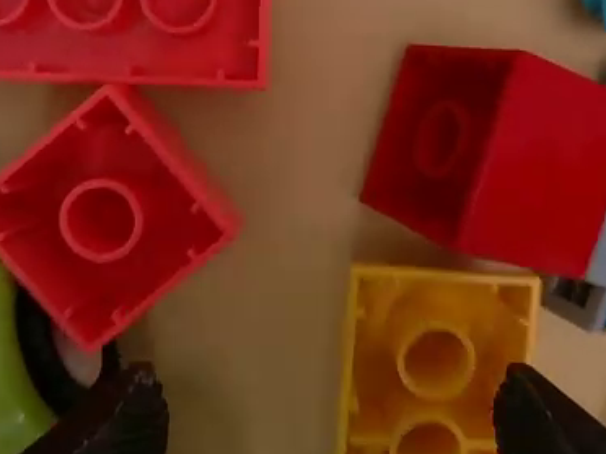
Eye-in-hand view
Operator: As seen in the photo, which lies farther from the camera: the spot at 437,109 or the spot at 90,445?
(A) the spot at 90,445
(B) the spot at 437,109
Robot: B
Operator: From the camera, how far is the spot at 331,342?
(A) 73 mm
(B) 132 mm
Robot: B
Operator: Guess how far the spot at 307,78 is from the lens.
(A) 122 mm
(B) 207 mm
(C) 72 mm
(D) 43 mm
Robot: A
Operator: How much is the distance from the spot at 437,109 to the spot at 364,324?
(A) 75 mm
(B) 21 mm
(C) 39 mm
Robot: C
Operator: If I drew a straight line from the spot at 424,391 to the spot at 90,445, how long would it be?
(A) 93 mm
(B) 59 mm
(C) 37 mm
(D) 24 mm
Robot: B
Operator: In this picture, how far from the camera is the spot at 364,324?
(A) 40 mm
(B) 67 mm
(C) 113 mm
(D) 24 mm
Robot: C
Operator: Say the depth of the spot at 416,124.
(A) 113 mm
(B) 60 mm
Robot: A
